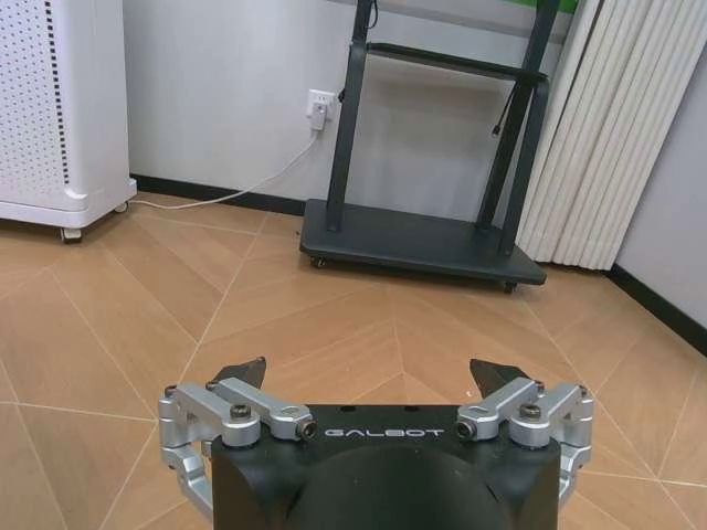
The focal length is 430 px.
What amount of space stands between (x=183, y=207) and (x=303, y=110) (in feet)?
1.70

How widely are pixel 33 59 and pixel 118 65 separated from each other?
0.25 metres

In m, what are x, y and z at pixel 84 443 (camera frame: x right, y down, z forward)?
(-0.366, 0.243, 0.594)

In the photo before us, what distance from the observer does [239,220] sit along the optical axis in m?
1.44

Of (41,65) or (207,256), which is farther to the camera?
(207,256)

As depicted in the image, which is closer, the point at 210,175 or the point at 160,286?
the point at 160,286

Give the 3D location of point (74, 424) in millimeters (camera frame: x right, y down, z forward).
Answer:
(-395, 226, 617)

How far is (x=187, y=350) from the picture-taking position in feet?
2.64

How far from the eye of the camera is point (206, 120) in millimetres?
1447

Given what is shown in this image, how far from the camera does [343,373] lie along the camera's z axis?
0.82 m

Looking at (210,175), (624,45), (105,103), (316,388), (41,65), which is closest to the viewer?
(316,388)

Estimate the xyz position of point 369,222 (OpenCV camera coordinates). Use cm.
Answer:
(6.6, -14.5, 137.3)

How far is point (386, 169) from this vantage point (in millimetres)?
1509

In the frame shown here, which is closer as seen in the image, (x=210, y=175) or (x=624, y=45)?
(x=624, y=45)

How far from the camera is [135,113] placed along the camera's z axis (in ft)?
4.71

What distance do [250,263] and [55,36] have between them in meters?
0.64

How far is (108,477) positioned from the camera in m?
0.56

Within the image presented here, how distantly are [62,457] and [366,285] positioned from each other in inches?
30.01

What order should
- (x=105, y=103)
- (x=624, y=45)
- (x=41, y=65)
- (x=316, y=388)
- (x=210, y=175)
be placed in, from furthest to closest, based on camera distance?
1. (x=210, y=175)
2. (x=624, y=45)
3. (x=105, y=103)
4. (x=41, y=65)
5. (x=316, y=388)

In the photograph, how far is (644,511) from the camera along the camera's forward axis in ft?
2.11

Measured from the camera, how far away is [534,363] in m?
0.95

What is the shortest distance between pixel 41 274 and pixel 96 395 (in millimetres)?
441

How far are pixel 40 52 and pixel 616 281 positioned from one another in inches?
68.56
